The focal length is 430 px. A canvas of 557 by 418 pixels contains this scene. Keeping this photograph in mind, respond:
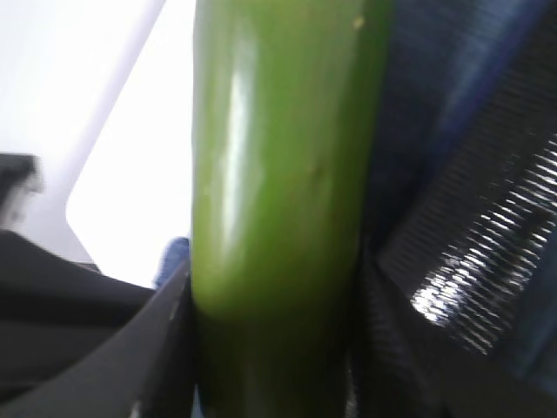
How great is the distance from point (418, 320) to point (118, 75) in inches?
20.90

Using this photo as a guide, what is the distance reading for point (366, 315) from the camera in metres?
0.099

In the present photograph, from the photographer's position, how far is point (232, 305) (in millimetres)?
96

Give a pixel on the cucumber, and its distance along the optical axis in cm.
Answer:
[278, 173], 8.7 cm

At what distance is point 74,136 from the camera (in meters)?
0.557

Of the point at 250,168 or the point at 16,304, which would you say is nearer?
the point at 250,168

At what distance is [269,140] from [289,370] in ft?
0.179

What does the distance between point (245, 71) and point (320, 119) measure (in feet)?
0.057

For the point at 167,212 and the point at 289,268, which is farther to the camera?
the point at 167,212

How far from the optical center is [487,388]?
0.217 feet

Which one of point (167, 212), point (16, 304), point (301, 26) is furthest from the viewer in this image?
point (167, 212)

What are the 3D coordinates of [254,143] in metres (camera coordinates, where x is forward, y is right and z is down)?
(0.085, -0.005, -0.010)

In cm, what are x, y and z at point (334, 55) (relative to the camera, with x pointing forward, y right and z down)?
(8.3, 1.0, -2.7)

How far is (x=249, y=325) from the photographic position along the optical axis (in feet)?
0.316

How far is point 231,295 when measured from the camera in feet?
0.312

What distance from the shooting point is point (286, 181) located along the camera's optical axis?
87mm

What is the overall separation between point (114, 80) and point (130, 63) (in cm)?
2.9

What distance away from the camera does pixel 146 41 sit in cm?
52.9
